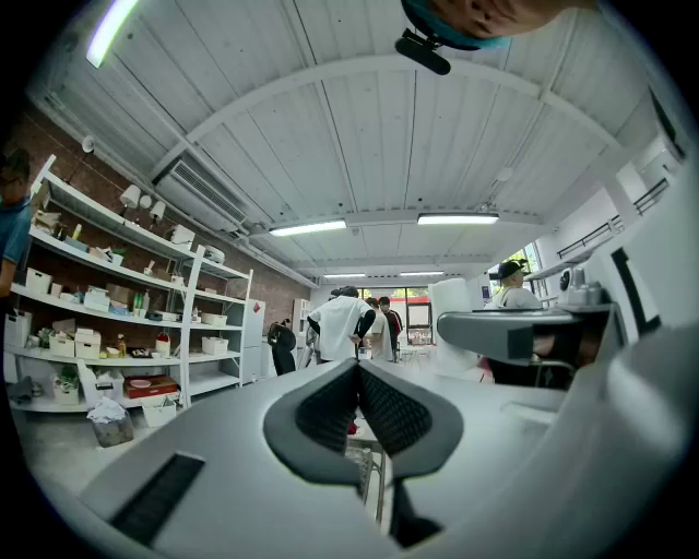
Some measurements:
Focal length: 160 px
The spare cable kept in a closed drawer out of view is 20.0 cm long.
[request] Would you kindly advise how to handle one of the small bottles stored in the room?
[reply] Grip it gently and keep it upright.
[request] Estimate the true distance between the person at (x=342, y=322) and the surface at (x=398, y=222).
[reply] 1.65 metres
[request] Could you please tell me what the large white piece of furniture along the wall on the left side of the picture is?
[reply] It is a shelving unit holding boxes, bottles and other assorted items.
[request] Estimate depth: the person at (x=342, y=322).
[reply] 1.52 metres
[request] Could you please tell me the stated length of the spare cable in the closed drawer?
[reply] 20.0 cm
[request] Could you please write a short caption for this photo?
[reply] A fisheye view past a gripper's jaws shows people gathered in a bright room with a white ceiling.
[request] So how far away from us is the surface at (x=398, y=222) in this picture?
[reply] 2.29 metres
